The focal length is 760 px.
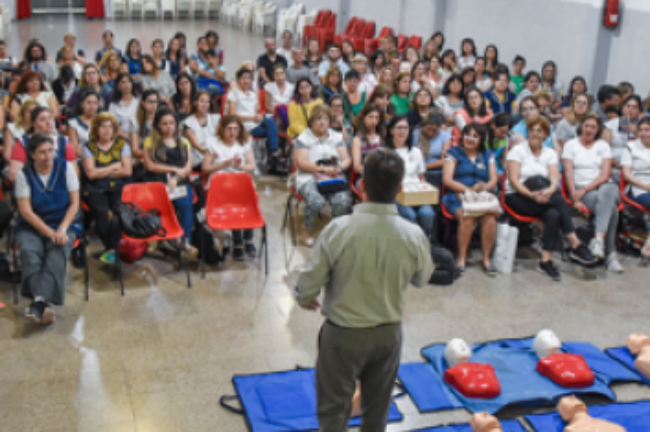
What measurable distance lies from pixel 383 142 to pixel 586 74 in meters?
4.82

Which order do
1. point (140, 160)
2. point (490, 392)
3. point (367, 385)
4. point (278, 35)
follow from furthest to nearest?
point (278, 35), point (140, 160), point (490, 392), point (367, 385)

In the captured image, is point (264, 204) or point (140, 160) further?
point (264, 204)

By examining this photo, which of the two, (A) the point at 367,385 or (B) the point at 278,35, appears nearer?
(A) the point at 367,385

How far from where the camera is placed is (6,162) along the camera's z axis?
6.68 m

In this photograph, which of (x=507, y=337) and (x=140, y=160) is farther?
(x=140, y=160)

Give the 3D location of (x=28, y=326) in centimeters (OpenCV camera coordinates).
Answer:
(-196, 73, 495)

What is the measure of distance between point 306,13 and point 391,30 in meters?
6.57

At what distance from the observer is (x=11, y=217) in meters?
5.67

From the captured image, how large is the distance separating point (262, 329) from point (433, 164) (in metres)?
2.43

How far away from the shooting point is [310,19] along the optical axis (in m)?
20.3

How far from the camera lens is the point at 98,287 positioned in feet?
18.4

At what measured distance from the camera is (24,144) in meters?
5.79

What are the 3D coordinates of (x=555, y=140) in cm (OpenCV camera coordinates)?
(230, -76, 774)

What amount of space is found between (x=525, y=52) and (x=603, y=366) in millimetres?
7839

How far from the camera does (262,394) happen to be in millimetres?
4254

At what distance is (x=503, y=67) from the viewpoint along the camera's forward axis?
9.25 m

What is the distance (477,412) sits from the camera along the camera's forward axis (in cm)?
420

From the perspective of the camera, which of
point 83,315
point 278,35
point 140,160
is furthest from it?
point 278,35

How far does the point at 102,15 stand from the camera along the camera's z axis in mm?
26100

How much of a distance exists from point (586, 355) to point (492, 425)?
1268 mm

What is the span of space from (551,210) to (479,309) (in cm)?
131

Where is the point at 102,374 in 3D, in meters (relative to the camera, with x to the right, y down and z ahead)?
(-1.30, 0.93, 4.41)
